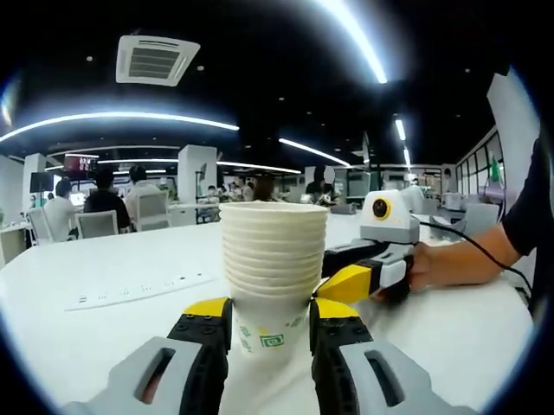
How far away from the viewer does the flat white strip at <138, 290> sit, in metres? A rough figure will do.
roughly 0.2m
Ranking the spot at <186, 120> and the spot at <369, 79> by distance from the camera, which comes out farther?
the spot at <186, 120>
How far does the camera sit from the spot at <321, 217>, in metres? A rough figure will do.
roughly 0.1m
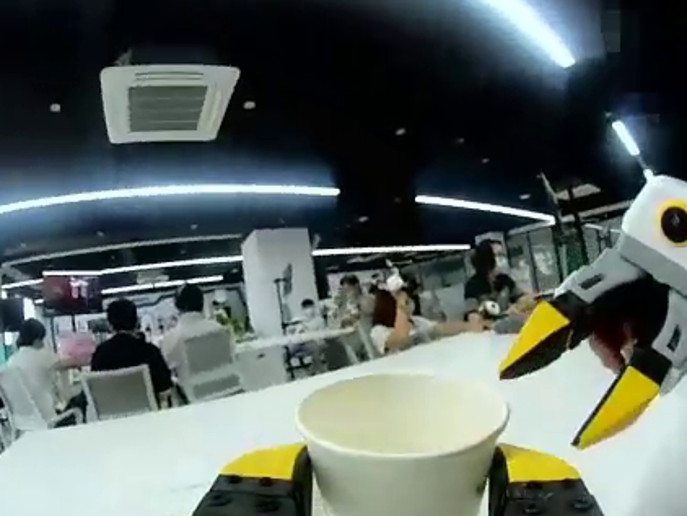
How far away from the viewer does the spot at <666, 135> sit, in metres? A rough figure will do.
roughly 2.8m
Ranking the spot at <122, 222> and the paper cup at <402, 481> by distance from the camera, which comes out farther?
the spot at <122, 222>
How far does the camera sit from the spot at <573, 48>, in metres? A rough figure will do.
roughly 1.9m
